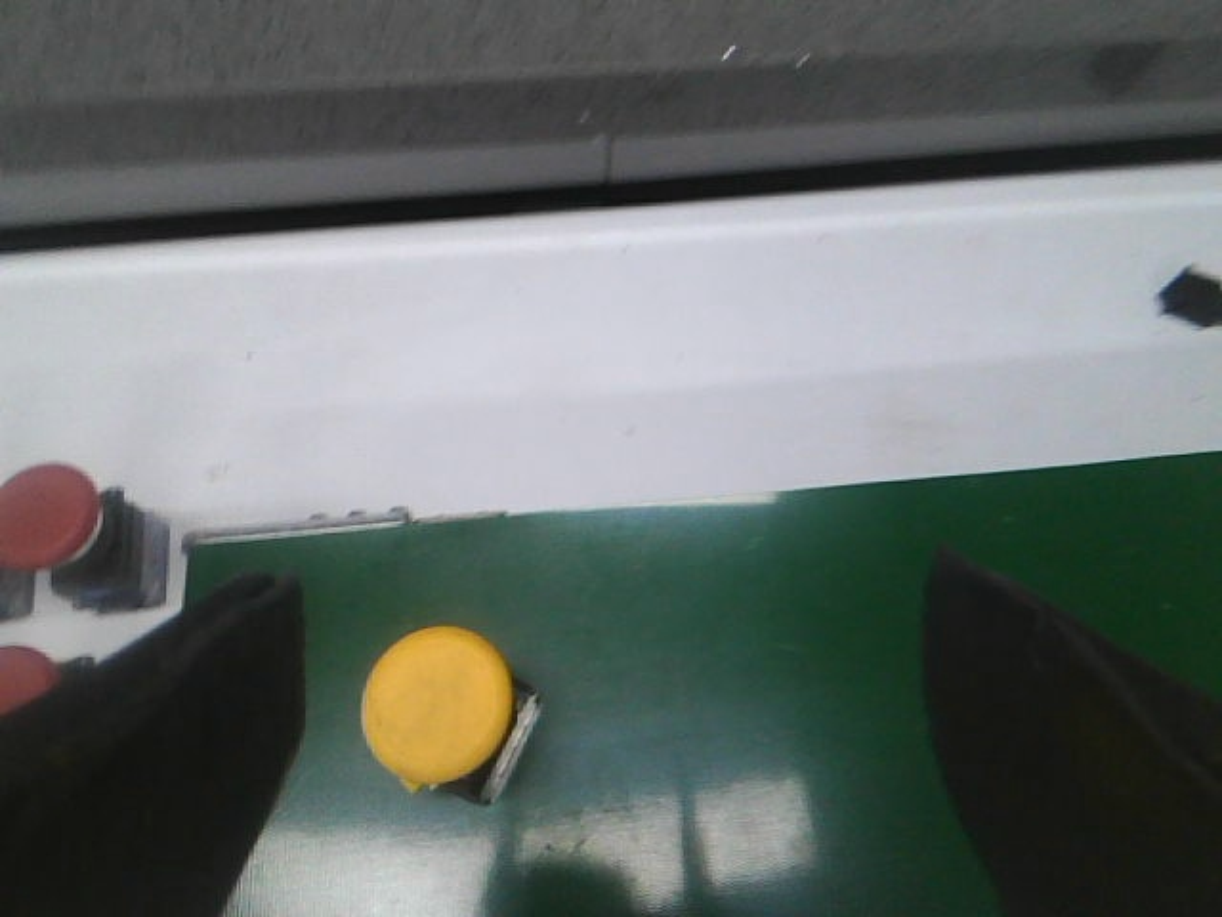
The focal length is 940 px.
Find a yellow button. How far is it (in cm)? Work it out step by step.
Position in the image: (440, 688)
Endpoints: (385, 653), (489, 757)
Apparent size = √((489 − 385)² + (757 − 653)²) = 147 px
Physical size ≈ 3.8 cm
Distance = focal length × physical size ÷ apparent size = 940 × 3.8 ÷ 147 = 24.3 cm
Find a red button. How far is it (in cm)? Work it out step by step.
Position in the image: (48, 501)
Endpoints: (49, 465), (49, 566)
Apparent size = 566 − 465 = 101 px
Physical size ≈ 3.5 cm
Distance = focal length × physical size ÷ apparent size = 940 × 3.5 ÷ 101 = 32.6 cm
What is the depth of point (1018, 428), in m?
0.419
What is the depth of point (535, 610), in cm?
31.9
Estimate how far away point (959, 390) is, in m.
0.425
